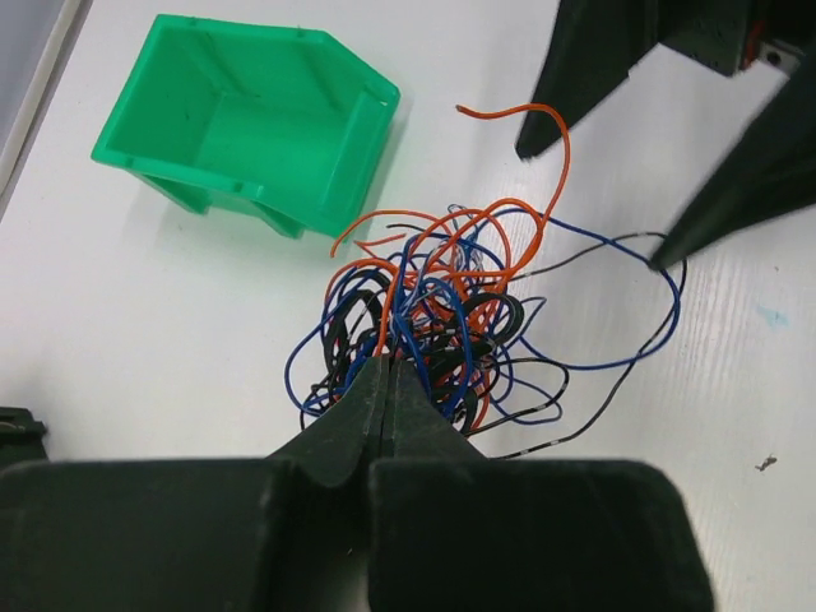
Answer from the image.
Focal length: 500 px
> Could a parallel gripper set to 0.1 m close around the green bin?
no
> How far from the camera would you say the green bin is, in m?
0.407 m
